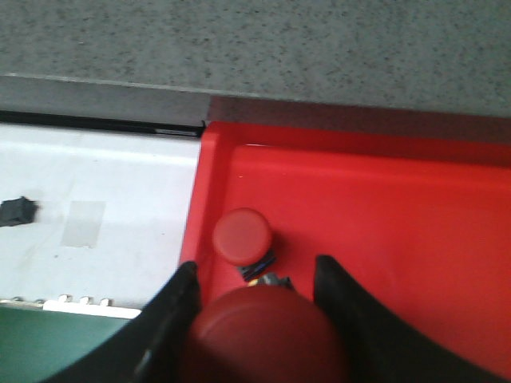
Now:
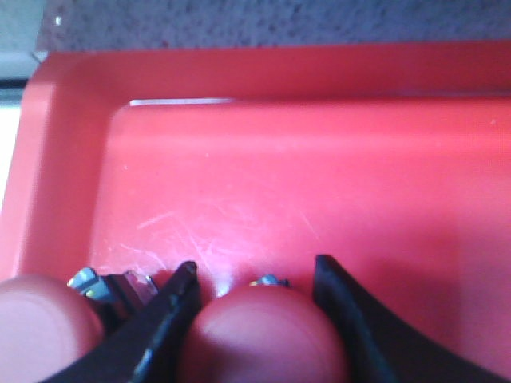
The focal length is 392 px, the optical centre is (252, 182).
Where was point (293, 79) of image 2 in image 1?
[330, 142]
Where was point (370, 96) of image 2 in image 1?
[366, 154]
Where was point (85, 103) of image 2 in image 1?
[223, 142]
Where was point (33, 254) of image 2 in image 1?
[204, 211]
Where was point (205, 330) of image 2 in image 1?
moved
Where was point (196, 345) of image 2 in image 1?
on the gripper
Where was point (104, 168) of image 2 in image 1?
[229, 176]
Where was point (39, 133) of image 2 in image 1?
[207, 155]
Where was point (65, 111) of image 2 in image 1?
[216, 145]
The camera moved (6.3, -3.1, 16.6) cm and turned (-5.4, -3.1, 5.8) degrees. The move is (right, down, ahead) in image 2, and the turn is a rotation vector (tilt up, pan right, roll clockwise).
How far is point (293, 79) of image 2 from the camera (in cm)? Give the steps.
Same point in image 1: (330, 142)
Lens distortion: small
With the camera's turn undone = (330, 142) rotated by (5.4, 3.1, -5.8) degrees = (347, 94)
Disparity in x = 347 - 293 = 54 px
Pixels from centre = 347 - 252 = 95 px
Depth = (focal length * move right - pixels from centre * move ahead) / disparity = (392 * 6.3 - 95 * 16.6) / 54 = (2469.6 - 1577) / 54 = 892.6 / 54 = 16.5 cm
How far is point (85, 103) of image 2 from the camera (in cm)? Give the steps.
Same point in image 1: (223, 142)
Lens distortion: small
With the camera's turn undone = (223, 142) rotated by (5.4, 3.1, -5.8) degrees = (238, 107)
Disparity in x = 238 - 85 = 153 px
Pixels from centre = 238 - 252 = -14 px
Depth = (focal length * move right - pixels from centre * move ahead) / disparity = (392 * 6.3 - (-14) * 16.6) / 153 = (2469.6 - (-232.4)) / 153 = 2702 / 153 = 17.7 cm
